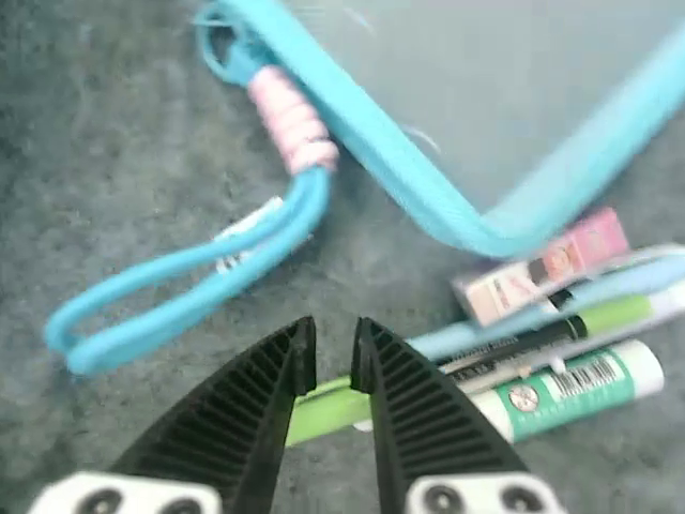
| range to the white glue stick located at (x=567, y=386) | 0.17 meters |
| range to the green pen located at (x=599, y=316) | 0.17 meters |
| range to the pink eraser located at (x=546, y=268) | 0.16 meters |
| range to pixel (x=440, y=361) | 0.17 meters |
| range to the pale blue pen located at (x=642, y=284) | 0.17 meters |
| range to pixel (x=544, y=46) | 0.16 meters |
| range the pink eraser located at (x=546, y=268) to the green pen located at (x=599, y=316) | 0.03 meters |
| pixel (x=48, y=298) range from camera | 0.16 meters |
